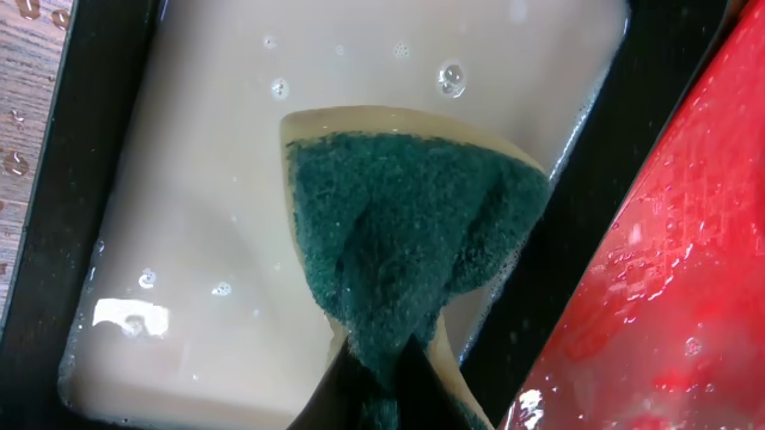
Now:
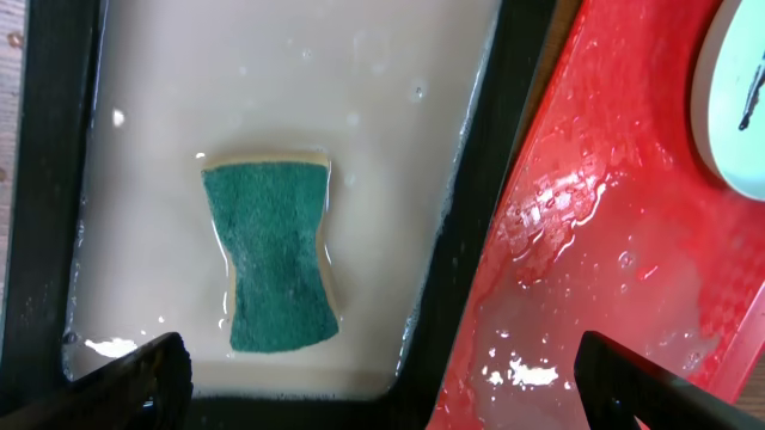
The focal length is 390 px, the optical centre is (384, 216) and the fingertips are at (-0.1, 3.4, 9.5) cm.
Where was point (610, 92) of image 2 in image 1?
[713, 163]
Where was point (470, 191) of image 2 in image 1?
[545, 259]
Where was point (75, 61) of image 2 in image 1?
[123, 55]
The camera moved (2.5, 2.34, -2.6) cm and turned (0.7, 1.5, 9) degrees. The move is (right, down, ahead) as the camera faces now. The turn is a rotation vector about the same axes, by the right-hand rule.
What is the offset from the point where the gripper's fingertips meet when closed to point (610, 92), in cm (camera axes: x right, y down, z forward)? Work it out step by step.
Match in image 1: (713, 163)
Lens distortion: small
Without the rotation = (713, 163) rotated by (-0.7, -1.5, -9) degrees = (684, 120)
Parallax in x = 684 - 610 = 74 px
Pixels from centre = 684 - 384 = 300 px
Depth = (focal length * move right - pixels from centre * move ahead) / parallax = (390 * 2.5 - 300 * (-2.6)) / 74 = (975 - (-780)) / 74 = 1755 / 74 = 23.7 cm
Right of the camera: about 13.9 cm
Down from the camera: about -7.7 cm
From the fingertips = (right, down, depth) - fingertips = (13.9, -7.7, 23.7) - (-0.1, 3.4, 9.5) = (14.0, -11.1, 14.2) cm
Between the fingers? no
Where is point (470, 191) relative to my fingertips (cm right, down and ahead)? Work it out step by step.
Match in image 1: (545, 259)
Lens distortion: small
Without the rotation = (545, 259) rotated by (-0.7, -1.5, -9) degrees = (538, 239)
Parallax in x = 538 - 470 = 68 px
Pixels from centre = 538 - 384 = 154 px
Depth = (focal length * move right - pixels from centre * move ahead) / parallax = (390 * 2.5 - 154 * (-2.6)) / 68 = (975 - (-400.4)) / 68 = 1375.4 / 68 = 20.2 cm
Right of the camera = (x - centre x) * depth / focal length = (470 - 384) * 20.2 / 390 = 4.5 cm
Down from the camera = (y - centre y) * depth / focal length = (191 - 216) * 20.2 / 390 = -1.3 cm
From the fingertips = (right, down, depth) - fingertips = (4.5, -1.3, 20.2) - (-0.1, 3.4, 9.5) = (4.6, -4.7, 10.7) cm
Between the fingers? no
